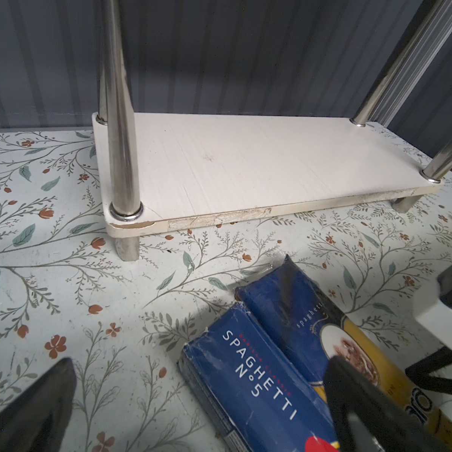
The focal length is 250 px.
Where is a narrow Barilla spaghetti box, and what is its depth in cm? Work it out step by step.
Position in the image: (268, 413)
Edge pixels: (219, 431), (295, 369)
Apparent span = √((295 - 219)² + (431 - 369)²) = 98 px
Real span ≈ 7.1 cm
Depth = focal length × real span / apparent span = 250 × 7.1 / 98 = 18.1 cm
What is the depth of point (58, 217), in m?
0.297
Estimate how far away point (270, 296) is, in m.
0.250
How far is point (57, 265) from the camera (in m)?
0.258
